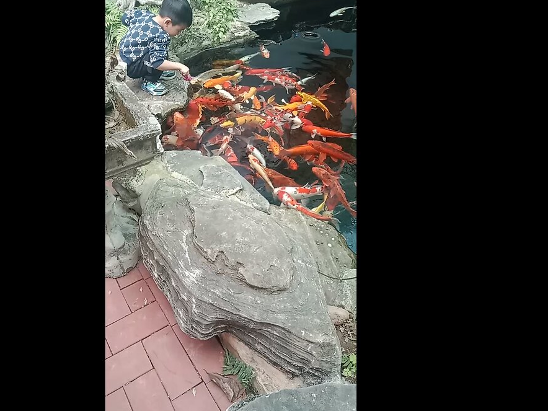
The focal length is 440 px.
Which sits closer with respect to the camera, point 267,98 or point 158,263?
point 158,263

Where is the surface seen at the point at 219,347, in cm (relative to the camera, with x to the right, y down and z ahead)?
(-27, 69, 212)

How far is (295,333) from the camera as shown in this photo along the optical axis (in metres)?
1.83

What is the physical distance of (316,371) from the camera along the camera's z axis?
1.90 m

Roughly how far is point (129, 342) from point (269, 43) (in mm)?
3411

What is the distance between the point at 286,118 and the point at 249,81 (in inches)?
23.6

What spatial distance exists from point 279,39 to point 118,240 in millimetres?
3044

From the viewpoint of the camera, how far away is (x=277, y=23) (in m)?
4.76

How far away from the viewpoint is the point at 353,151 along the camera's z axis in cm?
339

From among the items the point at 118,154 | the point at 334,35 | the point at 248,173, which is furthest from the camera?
the point at 334,35

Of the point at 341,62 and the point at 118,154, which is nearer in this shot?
the point at 118,154

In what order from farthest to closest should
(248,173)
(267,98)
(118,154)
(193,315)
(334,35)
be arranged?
1. (334,35)
2. (267,98)
3. (248,173)
4. (118,154)
5. (193,315)

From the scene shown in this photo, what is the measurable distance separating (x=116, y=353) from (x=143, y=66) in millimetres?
2125

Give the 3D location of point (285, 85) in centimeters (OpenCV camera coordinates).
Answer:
(10, -105, 389)

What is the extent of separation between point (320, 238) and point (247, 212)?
0.82 m

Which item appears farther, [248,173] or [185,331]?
[248,173]

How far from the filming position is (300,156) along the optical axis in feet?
10.8

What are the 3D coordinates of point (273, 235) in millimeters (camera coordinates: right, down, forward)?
(-5, 136, 1977)

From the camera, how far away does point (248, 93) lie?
3.75m

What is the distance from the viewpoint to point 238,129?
3.44 m

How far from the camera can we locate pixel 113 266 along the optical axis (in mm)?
2301

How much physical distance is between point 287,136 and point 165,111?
996 mm

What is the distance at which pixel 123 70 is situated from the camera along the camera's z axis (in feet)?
10.7
